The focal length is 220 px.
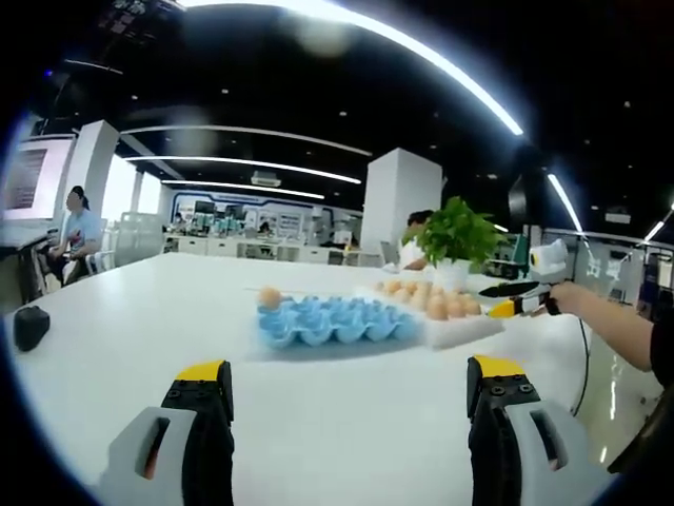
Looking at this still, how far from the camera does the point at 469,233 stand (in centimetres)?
68.5

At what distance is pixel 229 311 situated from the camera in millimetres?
347

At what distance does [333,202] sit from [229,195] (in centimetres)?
281.8

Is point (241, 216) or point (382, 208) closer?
point (382, 208)

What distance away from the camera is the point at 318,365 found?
235 millimetres

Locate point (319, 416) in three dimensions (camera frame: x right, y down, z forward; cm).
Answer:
(-2.1, 13.2, 15.1)

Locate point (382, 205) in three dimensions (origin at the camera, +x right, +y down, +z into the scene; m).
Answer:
(0.650, -0.914, 3.745)

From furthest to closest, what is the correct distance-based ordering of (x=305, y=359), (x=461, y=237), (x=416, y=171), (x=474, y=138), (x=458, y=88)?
(x=416, y=171) > (x=474, y=138) > (x=458, y=88) > (x=461, y=237) > (x=305, y=359)

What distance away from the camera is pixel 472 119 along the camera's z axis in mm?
2310

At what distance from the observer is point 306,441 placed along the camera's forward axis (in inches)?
4.76

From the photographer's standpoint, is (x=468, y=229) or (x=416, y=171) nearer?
(x=468, y=229)

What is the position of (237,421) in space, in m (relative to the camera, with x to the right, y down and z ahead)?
(-0.084, 0.126, 0.124)

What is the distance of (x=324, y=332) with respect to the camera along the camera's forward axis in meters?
0.26

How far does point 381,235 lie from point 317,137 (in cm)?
211.8

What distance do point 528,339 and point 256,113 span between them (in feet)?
12.76

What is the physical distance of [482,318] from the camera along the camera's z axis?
35.3 cm

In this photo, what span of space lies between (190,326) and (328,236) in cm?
369.5

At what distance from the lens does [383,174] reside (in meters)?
3.78

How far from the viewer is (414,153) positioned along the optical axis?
3.58 metres

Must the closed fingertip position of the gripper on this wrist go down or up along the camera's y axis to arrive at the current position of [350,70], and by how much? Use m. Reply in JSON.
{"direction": "up", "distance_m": 2.210}

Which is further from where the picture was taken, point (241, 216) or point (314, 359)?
point (241, 216)

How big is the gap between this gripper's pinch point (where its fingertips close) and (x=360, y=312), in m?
0.20

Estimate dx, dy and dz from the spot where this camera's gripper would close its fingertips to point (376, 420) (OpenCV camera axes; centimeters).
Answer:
(2.9, 8.7, 2.8)

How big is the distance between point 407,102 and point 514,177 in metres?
2.71

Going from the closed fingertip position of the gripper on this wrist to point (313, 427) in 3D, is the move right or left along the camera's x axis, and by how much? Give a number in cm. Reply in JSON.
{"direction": "left", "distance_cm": 2.2}

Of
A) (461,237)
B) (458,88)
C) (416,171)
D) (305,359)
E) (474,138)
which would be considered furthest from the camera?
(416,171)

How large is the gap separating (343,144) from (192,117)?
2862 mm
